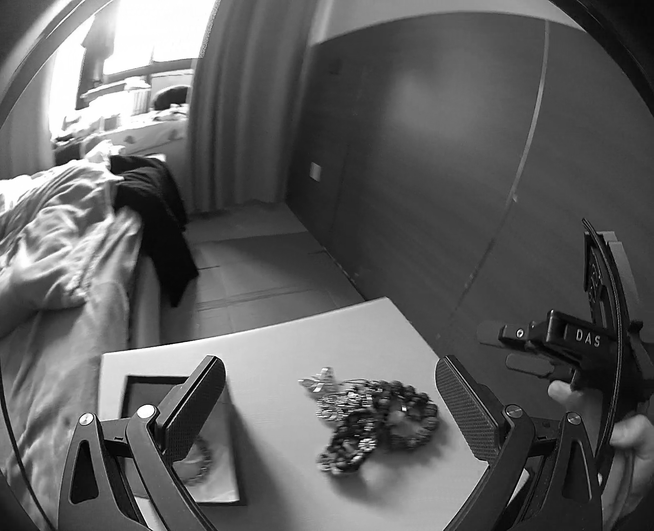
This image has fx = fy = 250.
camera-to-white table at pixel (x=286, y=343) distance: 30.2 cm
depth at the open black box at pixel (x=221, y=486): 14.3 cm
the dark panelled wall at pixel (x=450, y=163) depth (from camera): 57.5 cm
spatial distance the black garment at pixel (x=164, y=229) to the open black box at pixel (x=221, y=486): 79.8 cm
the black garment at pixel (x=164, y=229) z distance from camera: 69.4 cm
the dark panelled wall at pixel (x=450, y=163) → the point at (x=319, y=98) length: 92.4 cm
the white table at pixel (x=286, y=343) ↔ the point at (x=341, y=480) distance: 17.5 cm
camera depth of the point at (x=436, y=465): 19.8 cm
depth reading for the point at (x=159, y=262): 71.7 cm
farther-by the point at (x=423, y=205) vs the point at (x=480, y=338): 53.7 cm
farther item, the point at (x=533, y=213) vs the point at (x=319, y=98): The point at (x=319, y=98)
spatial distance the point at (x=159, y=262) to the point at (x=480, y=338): 89.6 cm
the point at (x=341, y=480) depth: 18.3 cm
